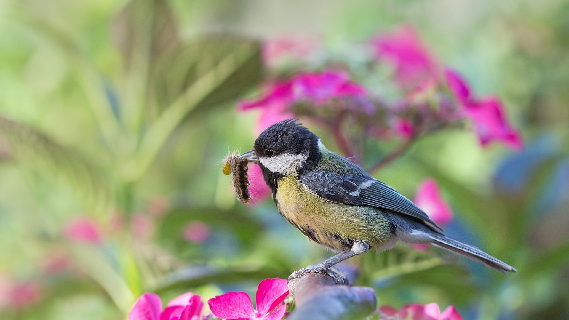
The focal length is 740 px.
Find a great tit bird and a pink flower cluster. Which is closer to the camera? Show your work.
Great tit bird: at (342, 201), depth ≈ 33.0 cm
Pink flower cluster: at (375, 110), depth ≈ 37.1 cm
Compare the depths: 33.0 < 37.1
Closer to the camera: great tit bird
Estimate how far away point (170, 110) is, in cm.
40.4
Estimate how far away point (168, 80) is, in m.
0.394
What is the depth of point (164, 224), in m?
0.417
